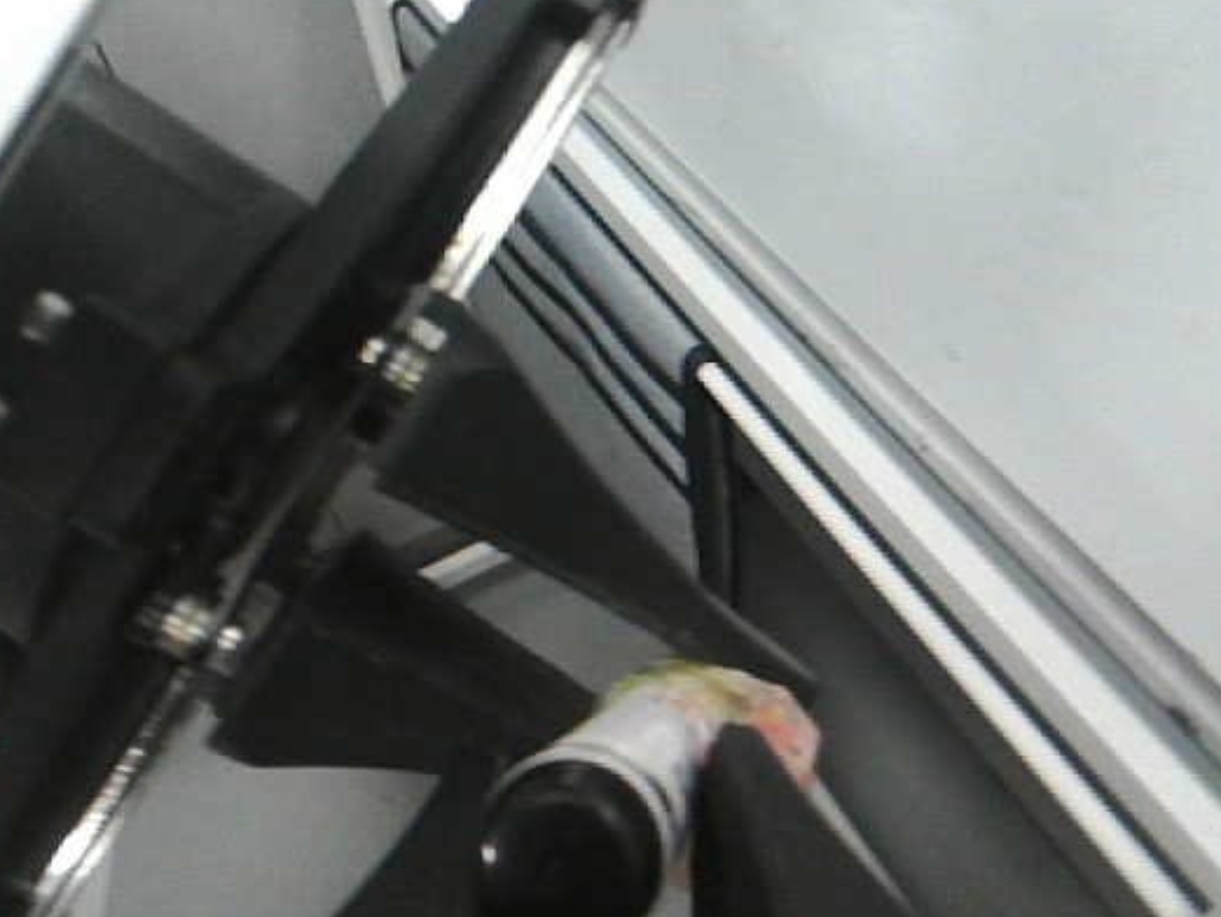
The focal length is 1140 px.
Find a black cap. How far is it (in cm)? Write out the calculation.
Position in the image: (571, 852)
Opposite edges: (483, 856), (660, 856)
Apparent span = 660 − 483 = 177 px
Physical span ≈ 1.4 cm
Distance from the camera = focal length × physical span ÷ apparent span = 1140 × 1.4 ÷ 177 = 9.0 cm
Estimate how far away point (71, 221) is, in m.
0.127
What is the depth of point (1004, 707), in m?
0.393
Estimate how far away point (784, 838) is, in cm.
8.9
